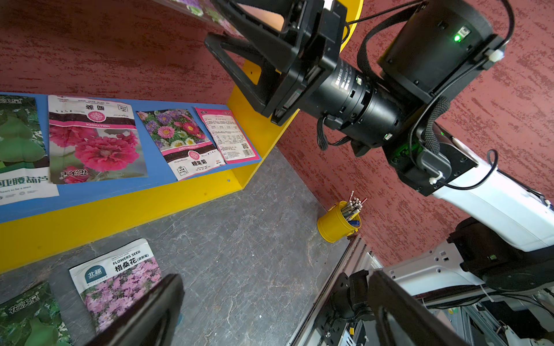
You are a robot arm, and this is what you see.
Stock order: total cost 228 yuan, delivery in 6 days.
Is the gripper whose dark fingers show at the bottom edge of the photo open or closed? The gripper is open, with a wide gap between its fingers.
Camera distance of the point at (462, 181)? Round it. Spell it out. Twenty centimetres.
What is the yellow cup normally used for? It is used for holding small, thin items such as pens or tools upright.
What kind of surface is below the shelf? A grey, stone-look tabletop
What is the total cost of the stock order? 228 yuan
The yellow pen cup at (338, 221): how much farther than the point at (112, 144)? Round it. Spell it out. Thirty centimetres.
